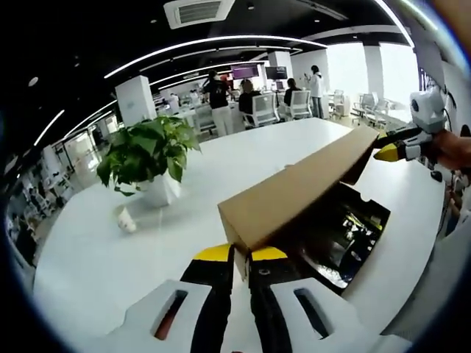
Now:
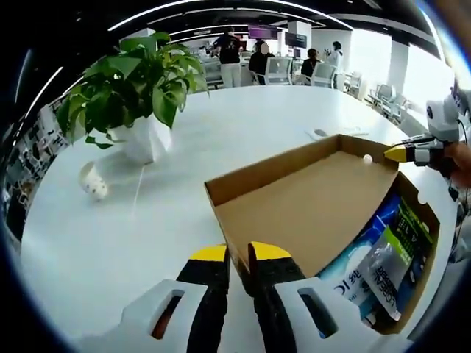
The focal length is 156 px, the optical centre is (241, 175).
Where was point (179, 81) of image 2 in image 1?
[180, 145]
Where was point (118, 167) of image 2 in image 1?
[141, 208]
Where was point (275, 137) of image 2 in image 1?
[254, 178]
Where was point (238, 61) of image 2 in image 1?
[226, 104]
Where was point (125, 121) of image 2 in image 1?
[149, 177]
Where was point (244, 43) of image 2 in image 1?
[231, 82]
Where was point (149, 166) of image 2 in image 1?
[165, 207]
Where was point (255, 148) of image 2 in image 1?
[239, 188]
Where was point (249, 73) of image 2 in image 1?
[239, 114]
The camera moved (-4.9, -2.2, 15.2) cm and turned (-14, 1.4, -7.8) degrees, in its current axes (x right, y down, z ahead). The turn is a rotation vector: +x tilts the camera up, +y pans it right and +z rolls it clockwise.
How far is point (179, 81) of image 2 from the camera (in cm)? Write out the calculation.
In image 1: (180, 145)
Lens distortion: too large to triangulate
Depth: about 28.8 cm
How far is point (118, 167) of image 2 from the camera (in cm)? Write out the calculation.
In image 1: (141, 208)
Lens distortion: too large to triangulate
Depth: about 35.1 cm
